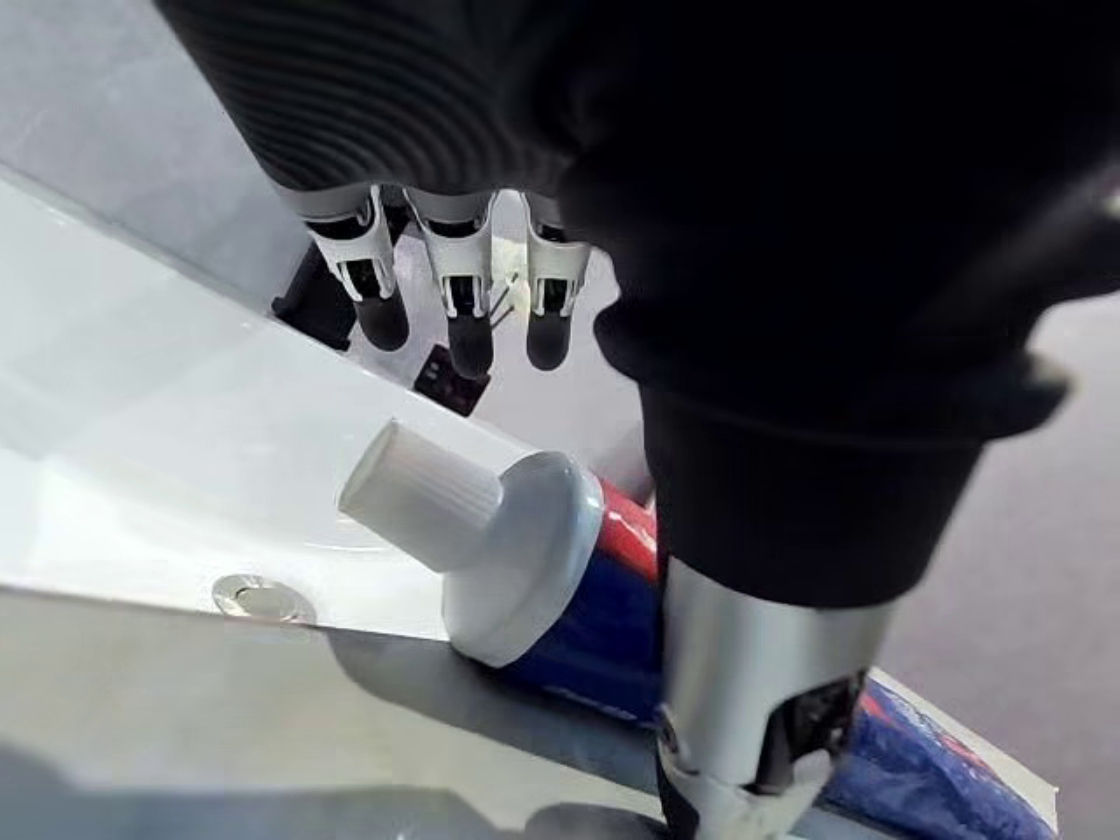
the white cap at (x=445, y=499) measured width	3.1 centimetres
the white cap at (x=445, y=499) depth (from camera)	11.3 centimetres
